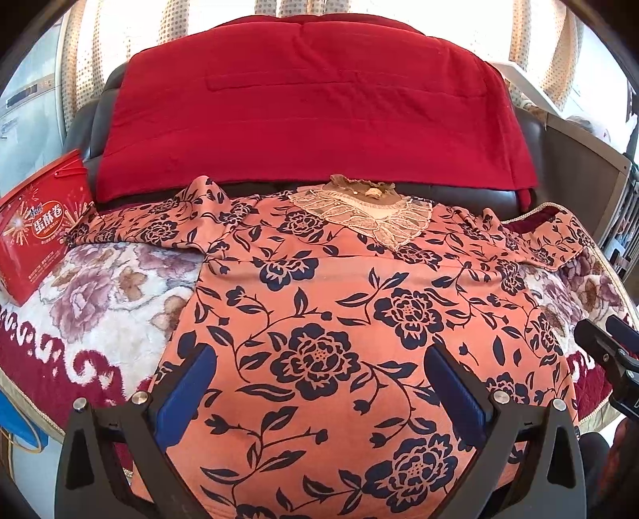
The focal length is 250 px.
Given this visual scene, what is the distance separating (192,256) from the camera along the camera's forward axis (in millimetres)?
302

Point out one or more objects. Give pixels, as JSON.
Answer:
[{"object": "blanket", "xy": [100, 295]}]

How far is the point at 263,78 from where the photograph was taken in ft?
1.384

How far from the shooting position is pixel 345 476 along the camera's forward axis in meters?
0.128

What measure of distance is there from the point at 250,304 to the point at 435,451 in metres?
0.225

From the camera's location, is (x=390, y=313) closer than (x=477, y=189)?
Yes

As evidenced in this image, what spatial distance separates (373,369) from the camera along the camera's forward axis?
18.3 cm

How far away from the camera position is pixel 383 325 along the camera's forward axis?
210mm

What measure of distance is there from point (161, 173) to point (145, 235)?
9.14 inches

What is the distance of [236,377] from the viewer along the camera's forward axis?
0.195 meters

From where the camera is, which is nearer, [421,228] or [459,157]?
[421,228]

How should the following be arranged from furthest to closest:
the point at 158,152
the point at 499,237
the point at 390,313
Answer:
the point at 158,152 > the point at 499,237 > the point at 390,313

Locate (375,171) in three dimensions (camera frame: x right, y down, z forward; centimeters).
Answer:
(11.7, -21.1, 46.4)

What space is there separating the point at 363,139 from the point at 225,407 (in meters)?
0.515

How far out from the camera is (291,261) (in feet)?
0.866

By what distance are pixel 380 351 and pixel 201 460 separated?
0.176 m

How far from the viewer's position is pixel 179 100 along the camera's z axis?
0.417 metres

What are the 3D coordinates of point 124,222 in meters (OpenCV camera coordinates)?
(-0.366, -0.095, 0.347)
